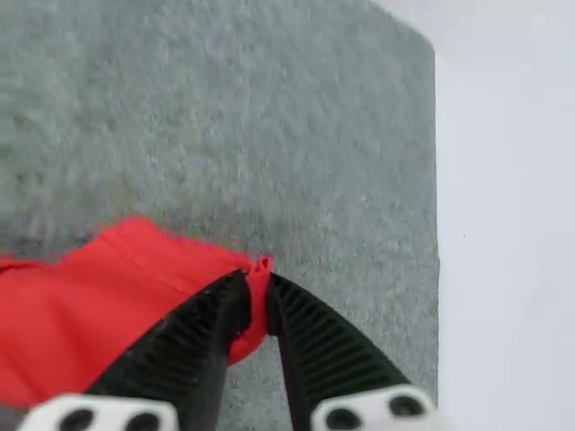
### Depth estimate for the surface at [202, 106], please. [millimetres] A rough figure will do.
about 319 millimetres

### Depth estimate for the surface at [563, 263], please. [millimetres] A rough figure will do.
about 388 millimetres

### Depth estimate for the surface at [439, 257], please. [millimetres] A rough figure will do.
about 482 millimetres

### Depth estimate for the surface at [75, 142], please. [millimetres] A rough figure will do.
about 263 millimetres

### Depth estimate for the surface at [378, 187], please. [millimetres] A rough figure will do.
about 422 millimetres

